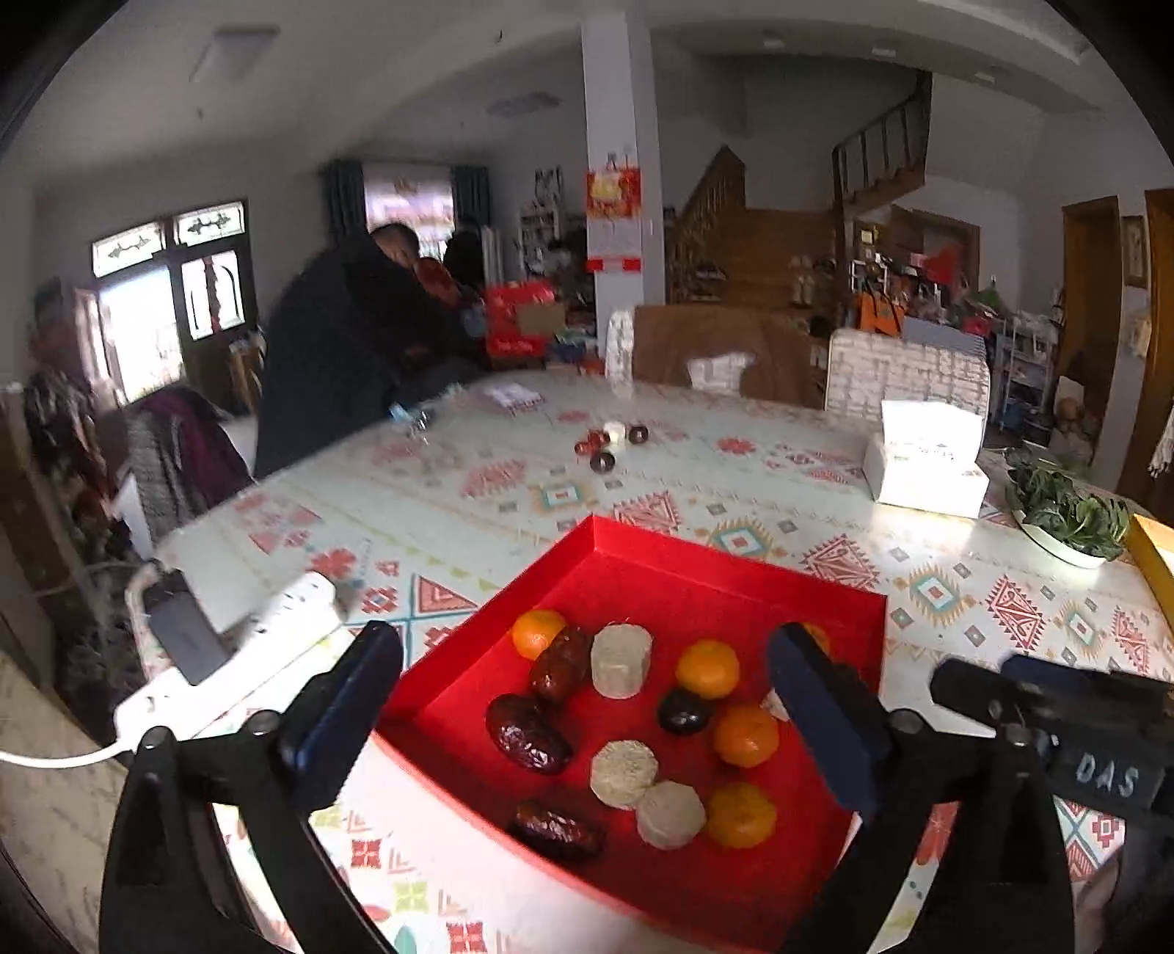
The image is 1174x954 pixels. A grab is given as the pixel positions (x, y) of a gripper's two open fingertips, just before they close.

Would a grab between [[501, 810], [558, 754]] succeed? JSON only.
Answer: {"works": false, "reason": "finger_hits_object"}

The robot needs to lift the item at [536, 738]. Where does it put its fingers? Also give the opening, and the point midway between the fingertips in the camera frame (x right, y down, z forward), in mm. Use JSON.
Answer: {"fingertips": [[489, 773], [566, 720]], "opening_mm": 51, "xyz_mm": [-29, 131, 207]}

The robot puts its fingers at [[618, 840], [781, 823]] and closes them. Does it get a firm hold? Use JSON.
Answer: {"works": true}

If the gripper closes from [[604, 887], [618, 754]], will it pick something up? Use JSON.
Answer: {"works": false, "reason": "slips"}

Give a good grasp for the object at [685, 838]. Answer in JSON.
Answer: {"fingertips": [[696, 872], [706, 776]]}

